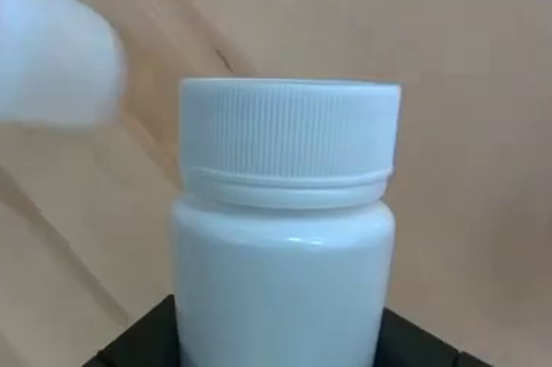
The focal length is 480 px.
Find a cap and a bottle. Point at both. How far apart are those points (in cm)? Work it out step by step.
Cap: at (286, 139), depth ~ 6.3 cm
Bottle: at (283, 220), depth ~ 6.6 cm
Offset in the image plane ~ 1.1 cm
Depth offset = 6.6 - 6.3 = 0.3 cm
Straight-line distance = sqrt(offset in the image plane**2 + depth offset**2) = sqrt(1.1**2 + 0.3**2) = 1.1 cm
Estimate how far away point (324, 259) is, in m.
0.066
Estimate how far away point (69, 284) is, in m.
0.165
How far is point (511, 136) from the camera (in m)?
0.124
